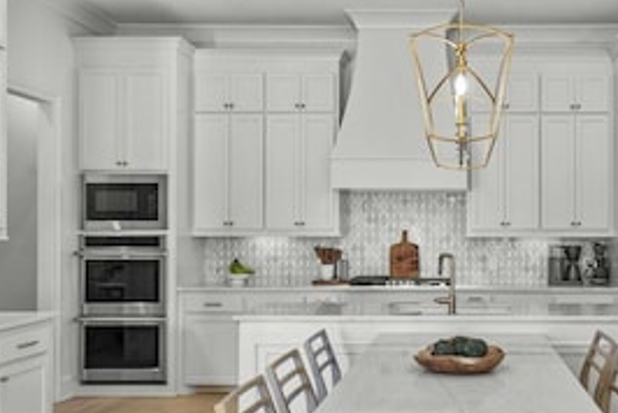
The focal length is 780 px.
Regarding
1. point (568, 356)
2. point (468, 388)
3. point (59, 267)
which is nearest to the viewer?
point (468, 388)

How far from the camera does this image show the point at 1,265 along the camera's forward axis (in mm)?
6362

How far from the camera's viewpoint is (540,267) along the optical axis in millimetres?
6301

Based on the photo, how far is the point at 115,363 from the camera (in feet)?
20.3

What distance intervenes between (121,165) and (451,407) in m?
4.42

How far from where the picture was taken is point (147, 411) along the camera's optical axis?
572 cm

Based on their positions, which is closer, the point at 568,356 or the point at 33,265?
the point at 568,356

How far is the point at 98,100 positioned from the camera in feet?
20.7

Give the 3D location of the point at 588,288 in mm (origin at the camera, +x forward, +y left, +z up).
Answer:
(5732, -2148, -634)

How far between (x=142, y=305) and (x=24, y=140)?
4.92 ft

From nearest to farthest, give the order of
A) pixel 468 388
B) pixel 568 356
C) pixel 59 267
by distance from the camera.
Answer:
pixel 468 388
pixel 568 356
pixel 59 267

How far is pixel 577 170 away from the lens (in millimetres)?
5942

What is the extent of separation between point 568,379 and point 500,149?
3591 millimetres

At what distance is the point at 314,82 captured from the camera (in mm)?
6319

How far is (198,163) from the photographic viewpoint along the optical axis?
6.45 metres

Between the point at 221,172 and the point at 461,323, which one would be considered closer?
the point at 461,323

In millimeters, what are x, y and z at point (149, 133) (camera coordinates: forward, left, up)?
(6265, 1158, 551)

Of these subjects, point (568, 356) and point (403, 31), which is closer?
point (568, 356)

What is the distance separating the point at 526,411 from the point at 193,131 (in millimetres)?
4658

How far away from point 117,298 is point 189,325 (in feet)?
1.84

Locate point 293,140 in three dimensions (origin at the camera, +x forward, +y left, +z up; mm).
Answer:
(6322, 90, 522)

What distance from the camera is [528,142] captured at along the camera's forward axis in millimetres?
6011

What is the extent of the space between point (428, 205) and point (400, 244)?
42 cm
